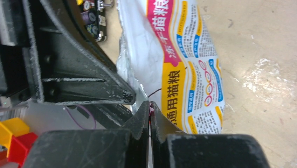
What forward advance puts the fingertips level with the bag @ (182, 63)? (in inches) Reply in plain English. The fingertips would come level with the bag @ (182, 63) after a forward move of 2.7 in.
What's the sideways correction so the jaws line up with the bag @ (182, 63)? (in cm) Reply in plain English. In the left-right direction, the bag @ (182, 63) is displaced from the claw by 4.1 cm to the right.
